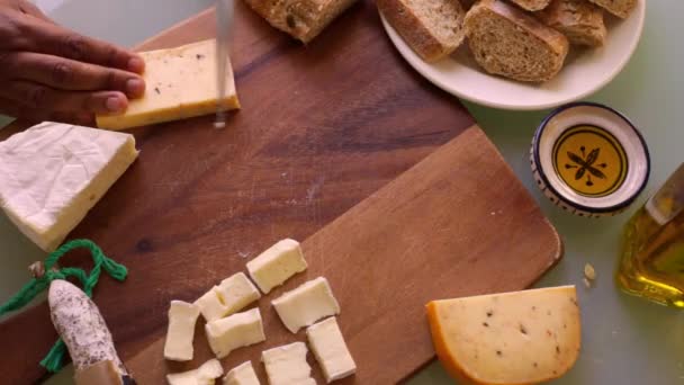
Q: Would the wedge of herbed cheese at (176,88) go between two walls 3 inches apart? Answer yes or no.
A: yes
Q: wondering how long the wedge of herbed cheese at (176,88) is
A: ~3.9 inches
